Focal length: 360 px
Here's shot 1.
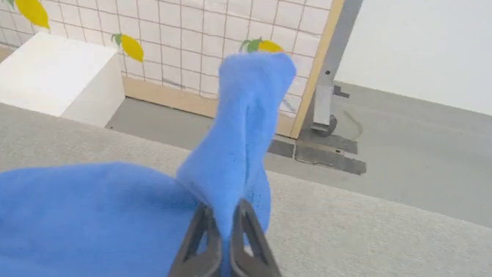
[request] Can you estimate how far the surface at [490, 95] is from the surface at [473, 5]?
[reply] around 25.5cm
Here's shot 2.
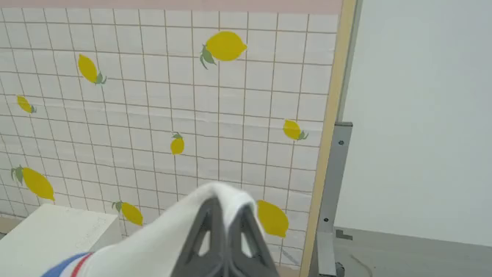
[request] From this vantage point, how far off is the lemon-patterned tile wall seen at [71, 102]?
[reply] around 76.1cm
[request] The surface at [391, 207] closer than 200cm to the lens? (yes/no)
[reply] yes
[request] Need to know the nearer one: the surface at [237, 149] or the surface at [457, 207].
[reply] the surface at [237, 149]
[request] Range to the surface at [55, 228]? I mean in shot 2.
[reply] around 81.5cm
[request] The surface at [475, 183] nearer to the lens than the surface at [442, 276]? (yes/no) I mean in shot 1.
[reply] no
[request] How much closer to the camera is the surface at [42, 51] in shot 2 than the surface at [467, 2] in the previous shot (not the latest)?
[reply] 11.8cm
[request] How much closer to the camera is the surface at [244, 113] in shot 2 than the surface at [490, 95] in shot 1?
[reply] 26.9cm
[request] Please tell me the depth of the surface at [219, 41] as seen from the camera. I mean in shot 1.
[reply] around 81.4cm
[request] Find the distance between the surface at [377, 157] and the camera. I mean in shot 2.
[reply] around 89.0cm
